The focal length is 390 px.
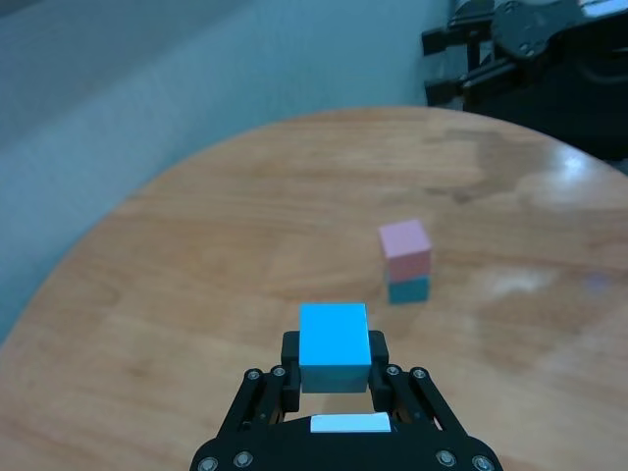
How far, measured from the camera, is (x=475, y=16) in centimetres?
30.9

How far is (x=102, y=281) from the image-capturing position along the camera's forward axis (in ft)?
1.274

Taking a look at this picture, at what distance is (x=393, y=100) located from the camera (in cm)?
104.6

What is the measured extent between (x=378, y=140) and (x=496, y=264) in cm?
21.1

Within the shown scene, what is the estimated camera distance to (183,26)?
1.576 ft

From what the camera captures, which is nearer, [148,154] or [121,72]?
[121,72]

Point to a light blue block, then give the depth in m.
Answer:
(334, 346), 0.162 m

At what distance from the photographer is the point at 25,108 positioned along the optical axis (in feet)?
1.211

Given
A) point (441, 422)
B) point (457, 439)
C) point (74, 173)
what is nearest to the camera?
point (457, 439)

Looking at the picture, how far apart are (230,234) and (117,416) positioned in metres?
0.188

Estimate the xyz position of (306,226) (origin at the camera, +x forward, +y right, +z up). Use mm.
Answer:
(382, -3, 13)

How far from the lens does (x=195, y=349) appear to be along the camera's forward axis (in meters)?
0.311

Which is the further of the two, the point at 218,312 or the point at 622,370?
the point at 218,312

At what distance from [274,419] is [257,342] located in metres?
0.175

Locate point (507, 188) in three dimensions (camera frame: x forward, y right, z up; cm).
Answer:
(36.0, 18.7, 4.8)

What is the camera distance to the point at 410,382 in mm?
147

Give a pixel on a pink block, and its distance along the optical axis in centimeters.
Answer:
(406, 239), 26.6 centimeters

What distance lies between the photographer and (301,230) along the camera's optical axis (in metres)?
0.380

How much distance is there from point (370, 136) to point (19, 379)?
0.425 meters
